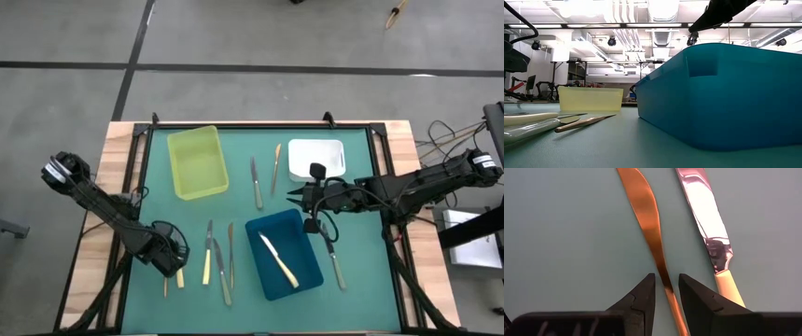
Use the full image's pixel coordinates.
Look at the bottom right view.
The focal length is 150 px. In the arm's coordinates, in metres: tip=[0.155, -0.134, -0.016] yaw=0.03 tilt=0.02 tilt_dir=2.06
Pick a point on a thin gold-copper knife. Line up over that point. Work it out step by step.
Thin gold-copper knife: pixel (652, 228)
Where the gripper would land: (668, 278)
Error right in the picture ~ -0.011 m
Error up in the picture ~ 0.037 m
Picture right, in the arm's axes = (cos(yaw), sin(yaw)) = (cos(0.03), sin(0.03)) = (1.000, 0.030)
Picture up, in the arm's axes = (-sin(yaw), cos(yaw)) = (-0.030, 1.000)
Move = error right * picture right + error up * picture up = -0.011 * (1.000, 0.030) + 0.037 * (-0.030, 1.000) = (-0.012, 0.037) m
Goal = tip + move = (0.155, -0.134) + (-0.012, 0.037) = (0.143, -0.097) m
Length of the move = sqrt((-0.012)**2 + 0.037**2) = 0.039 m
Lined up before moving (within 0.02 m)? 0.039 >= 0.02, so no
